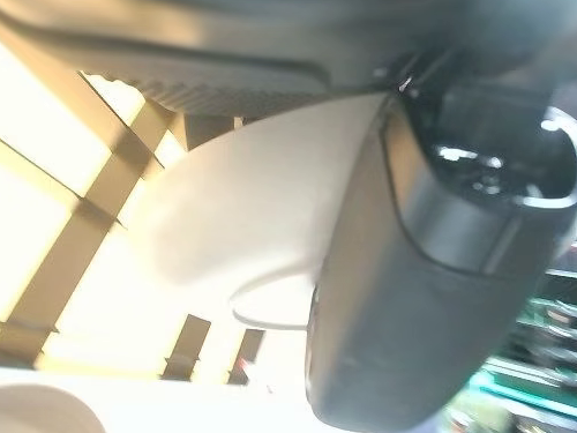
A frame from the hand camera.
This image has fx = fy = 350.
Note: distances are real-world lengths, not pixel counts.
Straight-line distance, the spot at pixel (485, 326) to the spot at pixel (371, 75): 45 millimeters.
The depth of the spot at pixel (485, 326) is 58 millimeters.
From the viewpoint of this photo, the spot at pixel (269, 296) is 91 millimeters away.
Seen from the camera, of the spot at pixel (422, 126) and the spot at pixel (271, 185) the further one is the spot at pixel (271, 185).
